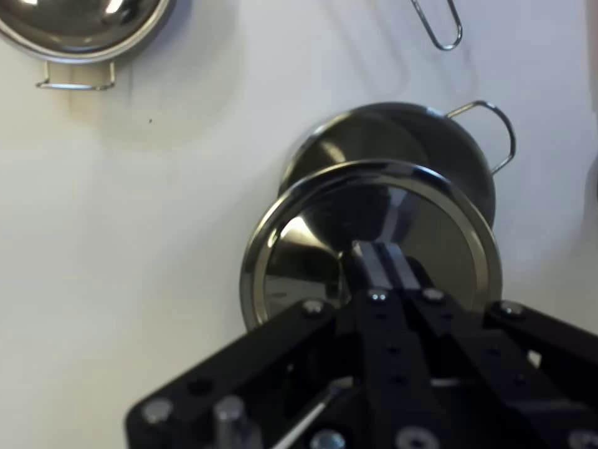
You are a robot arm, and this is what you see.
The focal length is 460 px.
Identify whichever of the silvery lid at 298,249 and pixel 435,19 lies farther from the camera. pixel 435,19
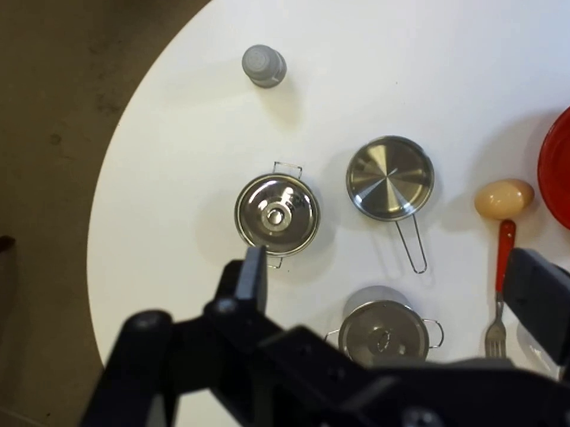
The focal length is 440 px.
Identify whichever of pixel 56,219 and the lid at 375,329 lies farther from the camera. pixel 56,219
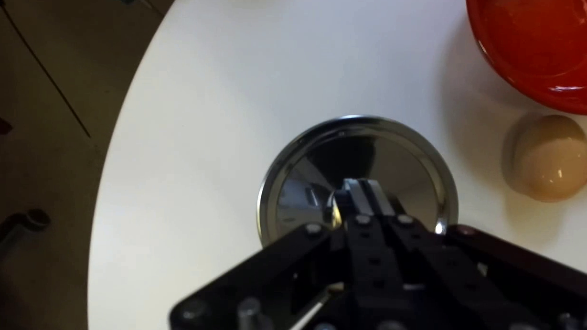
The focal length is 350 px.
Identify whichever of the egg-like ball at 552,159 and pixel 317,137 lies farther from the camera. the egg-like ball at 552,159
